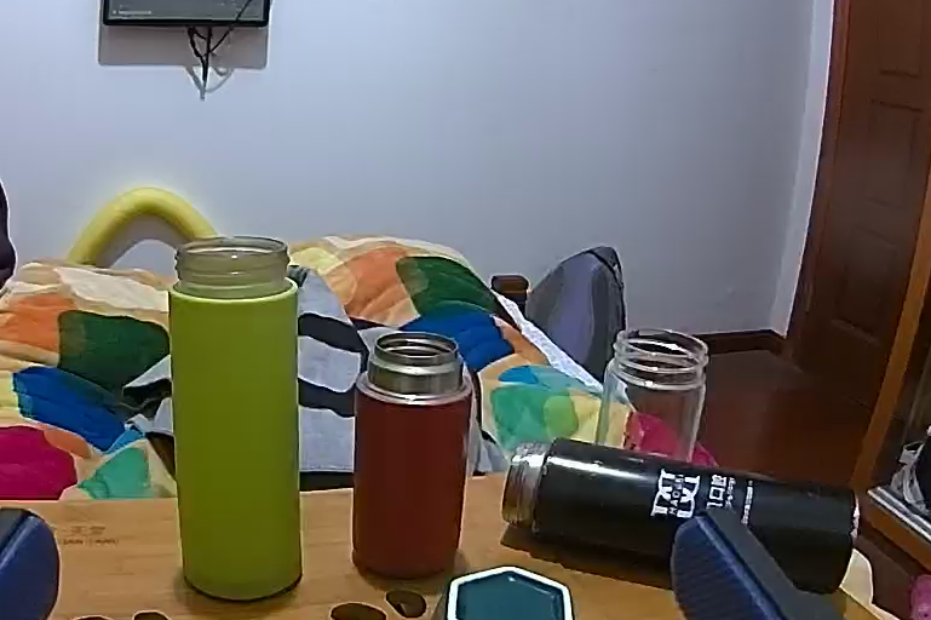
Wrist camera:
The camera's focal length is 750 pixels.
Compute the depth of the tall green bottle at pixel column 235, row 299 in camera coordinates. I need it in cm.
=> 32.8 cm
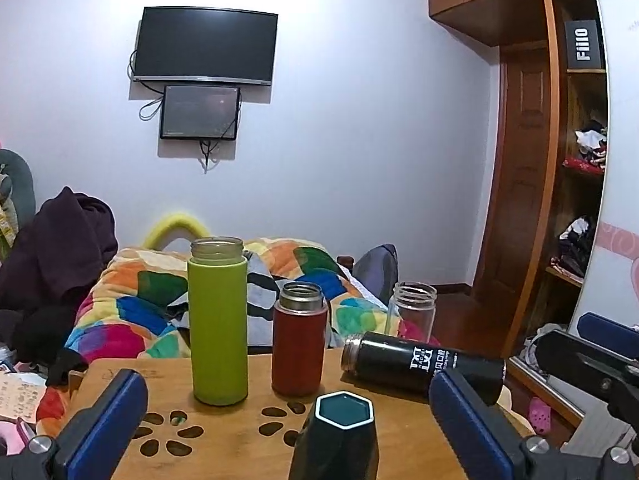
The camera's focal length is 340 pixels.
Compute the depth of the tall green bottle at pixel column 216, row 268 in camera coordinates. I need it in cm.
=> 31.9 cm
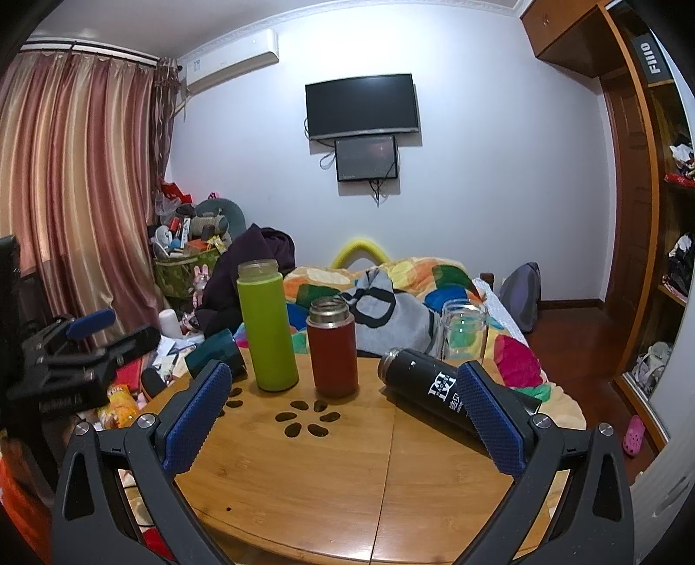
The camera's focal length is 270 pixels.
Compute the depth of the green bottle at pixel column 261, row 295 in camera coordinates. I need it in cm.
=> 32.4 cm
